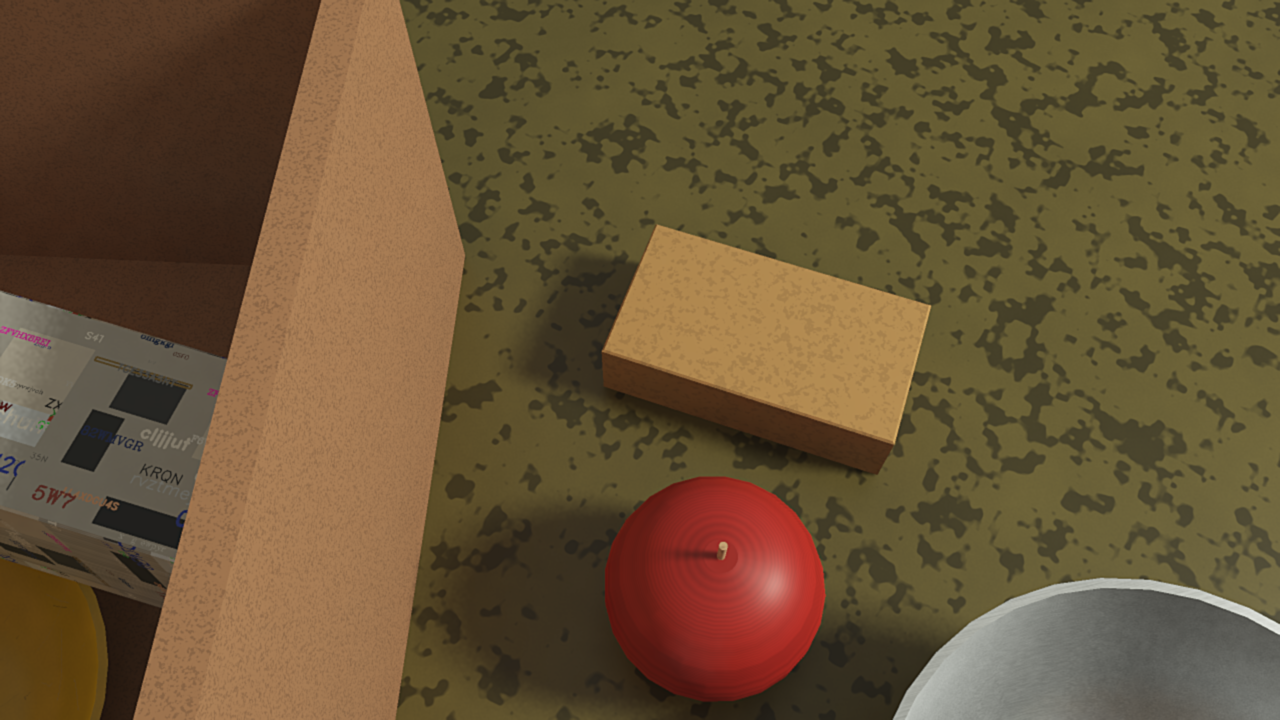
Is distance camera to the box at (766, 348) smaller than 80 centimeters? Return a boolean. Answer: True
Range to the point at (1087, 716)? Answer: Looks like 35.5 centimeters.
Of the point at (1173, 715) and the point at (1093, 448), which sits deeper in the scene? Answer: My answer is the point at (1093, 448).
